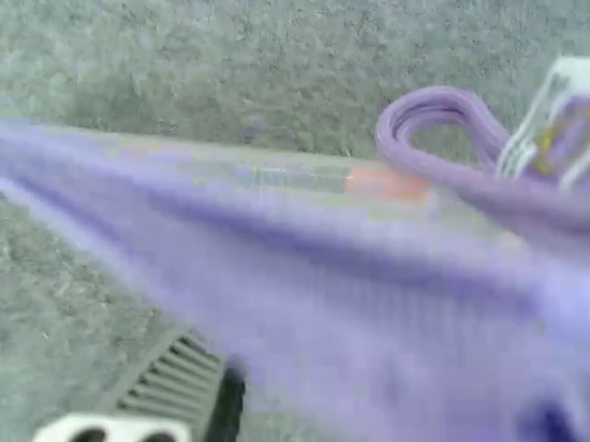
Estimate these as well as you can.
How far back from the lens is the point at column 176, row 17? 25.5 cm.
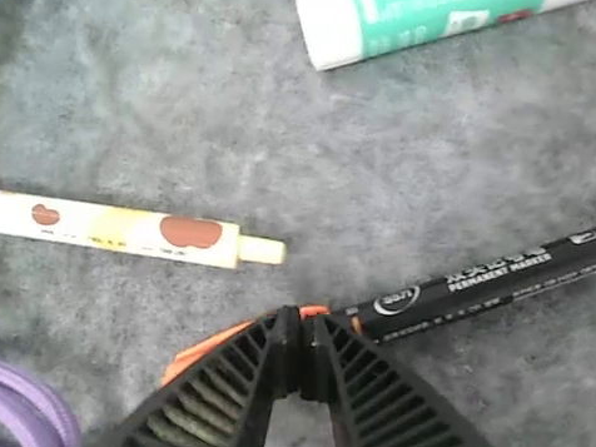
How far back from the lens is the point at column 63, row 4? 17.0 cm.
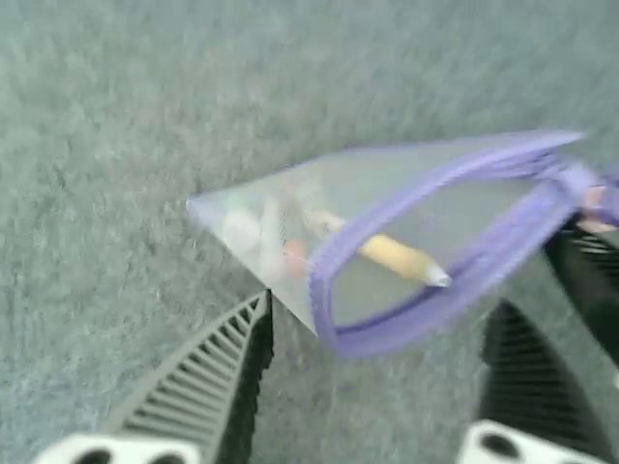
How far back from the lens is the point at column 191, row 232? 31.0 cm.
